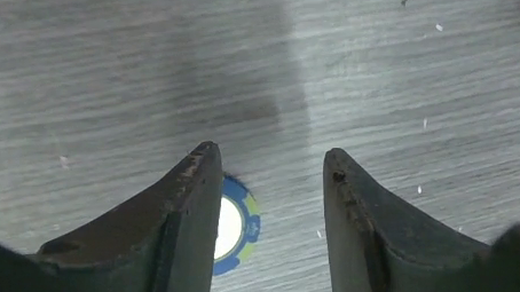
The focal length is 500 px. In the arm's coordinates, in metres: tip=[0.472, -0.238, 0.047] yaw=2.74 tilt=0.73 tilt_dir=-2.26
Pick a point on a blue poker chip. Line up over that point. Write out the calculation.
Blue poker chip: at (239, 223)
Where the gripper would land: (253, 135)
Offset right in the picture ≈ -0.005 m
Offset up in the picture ≈ -0.032 m
Picture right, in the arm's axes = (cos(yaw), sin(yaw)) = (cos(2.74), sin(2.74)) = (-0.920, 0.391)
Picture up, in the arm's axes = (-sin(yaw), cos(yaw)) = (-0.391, -0.920)
Move = offset right · picture right + offset up · picture up = -0.005 · (-0.920, 0.391) + (-0.032) · (-0.391, -0.920) = (0.017, 0.027) m
New position = tip + move = (0.472, -0.238) + (0.017, 0.027) = (0.489, -0.211) m
Distance to move = √(0.017² + 0.027²) = 0.032 m
Already lined up (within 0.02 m)? 0.032 ≥ 0.02, so no
